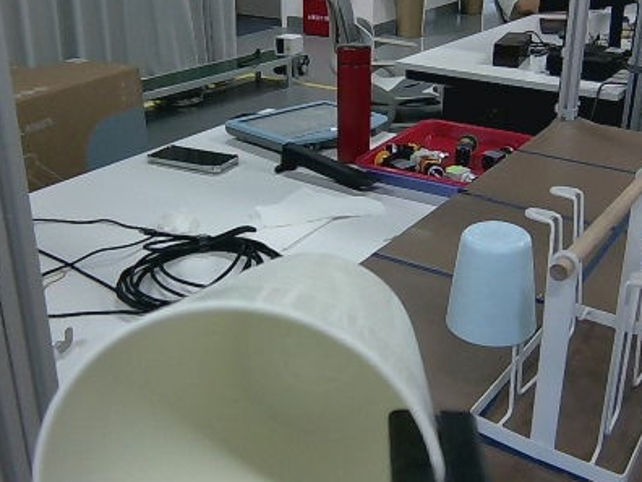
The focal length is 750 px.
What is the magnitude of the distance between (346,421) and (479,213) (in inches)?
33.52

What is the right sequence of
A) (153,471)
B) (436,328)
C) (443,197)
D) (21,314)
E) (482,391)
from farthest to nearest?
(443,197) > (436,328) > (482,391) > (21,314) > (153,471)

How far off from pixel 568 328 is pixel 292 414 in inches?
14.57

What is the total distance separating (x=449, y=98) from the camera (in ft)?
7.231

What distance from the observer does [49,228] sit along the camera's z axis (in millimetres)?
1189

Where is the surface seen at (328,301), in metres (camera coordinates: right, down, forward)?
(0.002, 0.013, 0.169)

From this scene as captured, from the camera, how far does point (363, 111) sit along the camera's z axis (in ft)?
4.558

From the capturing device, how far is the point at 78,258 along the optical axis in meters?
1.097

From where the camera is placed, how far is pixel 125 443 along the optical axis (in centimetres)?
19.0

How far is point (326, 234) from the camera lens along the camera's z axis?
3.783 ft

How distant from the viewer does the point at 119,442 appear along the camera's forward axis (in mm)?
188

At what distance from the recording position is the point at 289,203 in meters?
1.257

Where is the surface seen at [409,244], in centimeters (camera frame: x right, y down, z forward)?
(11.2, 0.4, 95.1)

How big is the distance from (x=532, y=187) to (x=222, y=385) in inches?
38.43

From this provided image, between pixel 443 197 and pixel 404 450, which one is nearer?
pixel 404 450

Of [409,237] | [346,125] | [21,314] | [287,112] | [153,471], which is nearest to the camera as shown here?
[153,471]

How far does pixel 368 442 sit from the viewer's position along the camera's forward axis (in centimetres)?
20.9

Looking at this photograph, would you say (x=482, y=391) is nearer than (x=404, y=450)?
No

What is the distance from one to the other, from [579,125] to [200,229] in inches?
29.30

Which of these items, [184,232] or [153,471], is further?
[184,232]

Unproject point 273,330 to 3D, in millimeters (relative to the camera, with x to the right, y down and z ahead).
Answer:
(-13, 25, 218)

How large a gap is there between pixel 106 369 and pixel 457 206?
91.6 centimetres

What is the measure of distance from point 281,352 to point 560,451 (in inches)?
17.48
